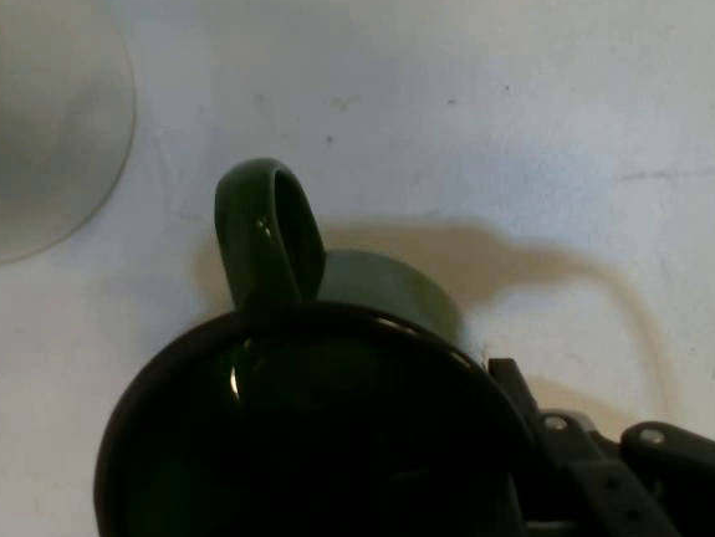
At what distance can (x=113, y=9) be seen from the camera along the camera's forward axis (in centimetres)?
23.6

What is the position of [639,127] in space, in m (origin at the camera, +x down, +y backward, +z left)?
(-0.041, -0.224, -0.083)

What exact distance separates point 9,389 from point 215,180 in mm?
95

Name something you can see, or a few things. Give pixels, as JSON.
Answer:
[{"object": "green mug", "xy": [312, 435]}]

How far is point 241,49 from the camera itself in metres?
0.233

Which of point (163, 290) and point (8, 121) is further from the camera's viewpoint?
point (163, 290)

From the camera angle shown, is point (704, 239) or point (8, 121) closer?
point (8, 121)

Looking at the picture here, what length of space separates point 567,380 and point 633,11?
0.362 ft

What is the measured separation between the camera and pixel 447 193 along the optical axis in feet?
0.751

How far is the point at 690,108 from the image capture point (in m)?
0.222

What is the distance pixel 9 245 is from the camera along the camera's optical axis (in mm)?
209

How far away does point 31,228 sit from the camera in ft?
0.681

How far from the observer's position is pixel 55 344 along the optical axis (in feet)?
0.790

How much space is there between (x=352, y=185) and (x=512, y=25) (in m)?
0.067

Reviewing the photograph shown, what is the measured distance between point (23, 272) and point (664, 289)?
19.8cm

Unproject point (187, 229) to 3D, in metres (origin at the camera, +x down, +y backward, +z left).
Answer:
(-0.012, -0.236, 0.054)

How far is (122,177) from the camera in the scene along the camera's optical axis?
0.237 meters
